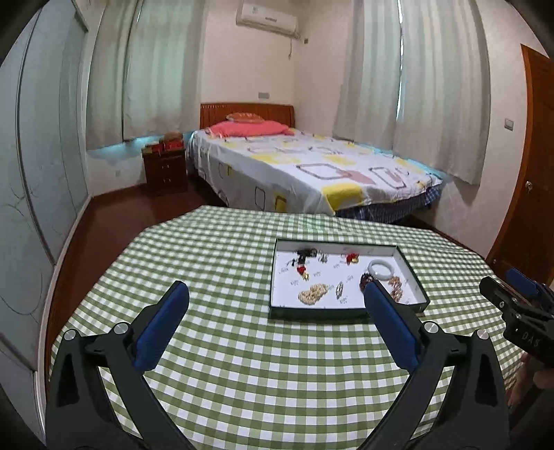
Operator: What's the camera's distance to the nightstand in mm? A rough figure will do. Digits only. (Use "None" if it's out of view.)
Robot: 1926
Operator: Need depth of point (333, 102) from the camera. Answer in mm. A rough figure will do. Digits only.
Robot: 2212
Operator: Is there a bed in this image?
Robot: Yep
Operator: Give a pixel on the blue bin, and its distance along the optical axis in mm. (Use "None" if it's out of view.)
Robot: None
